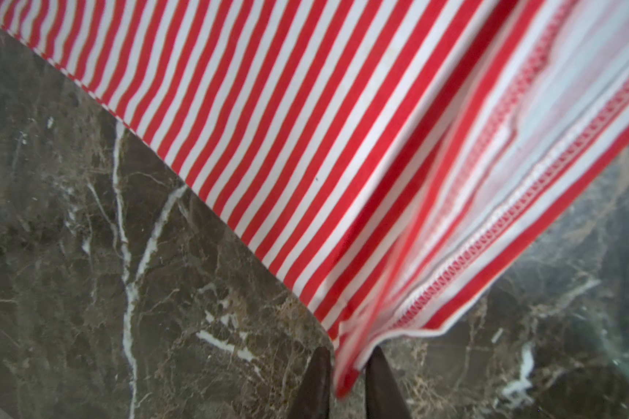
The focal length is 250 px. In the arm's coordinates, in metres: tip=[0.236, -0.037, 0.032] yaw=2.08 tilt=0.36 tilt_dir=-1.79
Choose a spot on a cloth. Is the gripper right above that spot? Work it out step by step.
Cloth: pixel (342, 133)
Going straight down, the gripper lands at: (360, 318)
Offset right in the picture ≈ -0.008 m
Offset up in the picture ≈ 0.081 m
Picture right, in the arm's axes = (cos(yaw), sin(yaw)) = (cos(2.08), sin(2.08)) = (-0.487, 0.873)
Picture up, in the arm's axes = (-sin(yaw), cos(yaw)) = (-0.873, -0.487)
Move = offset right × picture right + offset up × picture up = -0.008 × (-0.487, 0.873) + 0.081 × (-0.873, -0.487) = (-0.067, -0.046) m
Target = tip + move = (0.236, -0.037) + (-0.067, -0.046) = (0.169, -0.083) m
Distance to move = √((-0.067)² + (-0.046)²) = 0.081 m
Lined up (within 0.02 m)? 0.081 ≥ 0.02, so no
